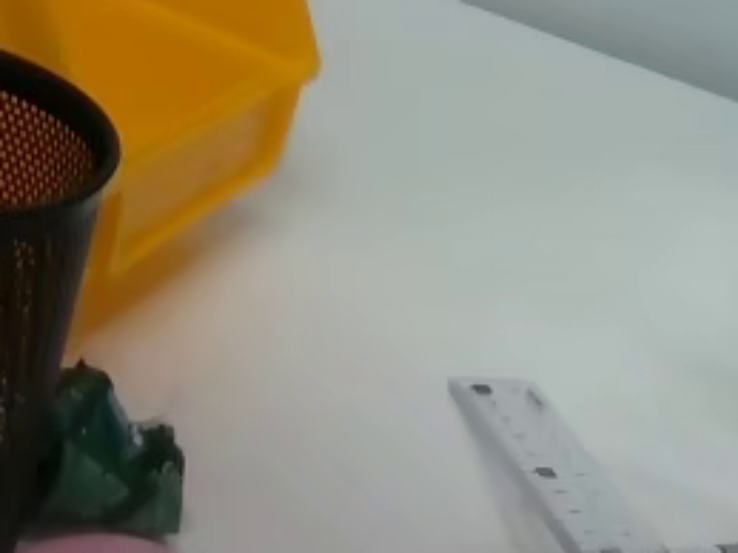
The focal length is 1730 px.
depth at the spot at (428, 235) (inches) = 23.6
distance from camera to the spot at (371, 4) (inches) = 31.4
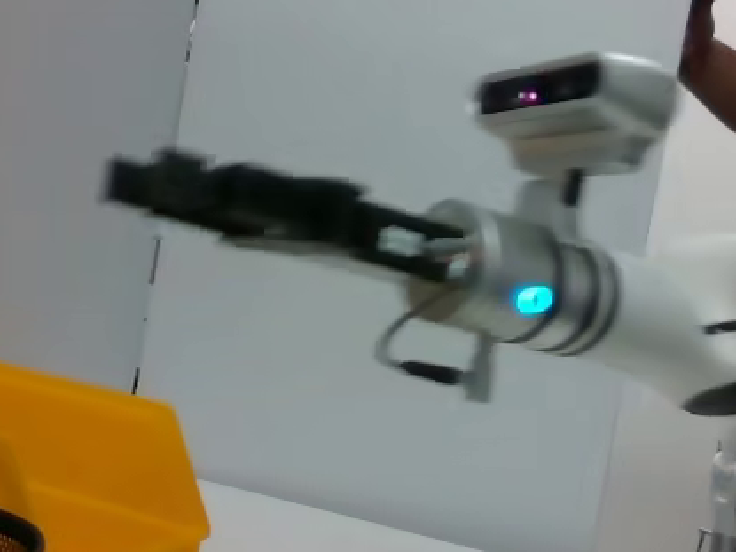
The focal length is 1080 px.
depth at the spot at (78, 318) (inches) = 32.4
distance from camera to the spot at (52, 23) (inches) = 28.8
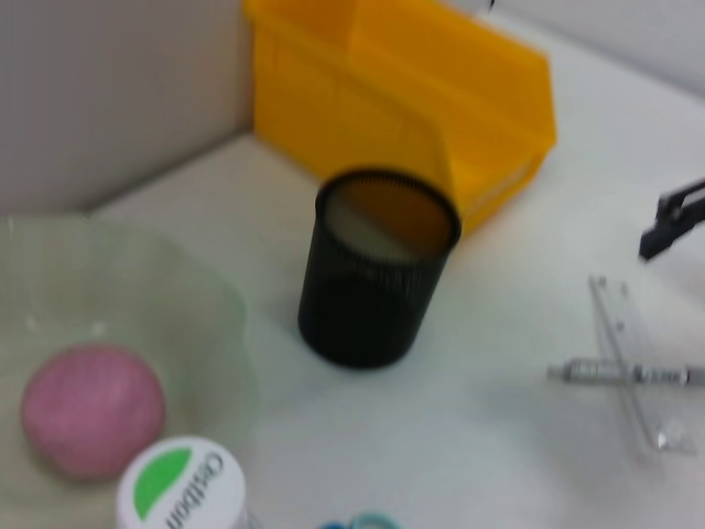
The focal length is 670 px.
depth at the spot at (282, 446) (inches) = 14.6
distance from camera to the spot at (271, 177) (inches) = 21.0
